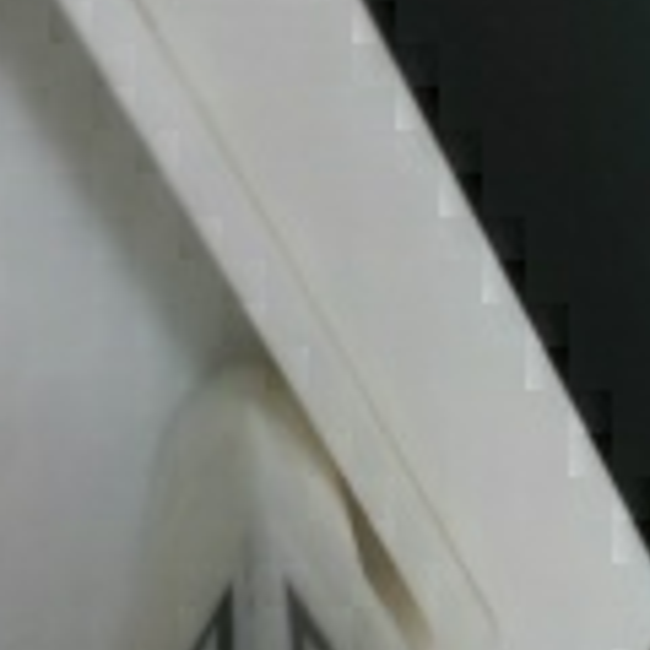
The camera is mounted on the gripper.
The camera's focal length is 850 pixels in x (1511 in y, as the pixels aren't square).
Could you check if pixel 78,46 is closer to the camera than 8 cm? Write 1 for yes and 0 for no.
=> 0
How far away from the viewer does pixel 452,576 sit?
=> 12.2 cm or so.
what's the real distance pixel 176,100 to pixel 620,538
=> About 7.2 cm.
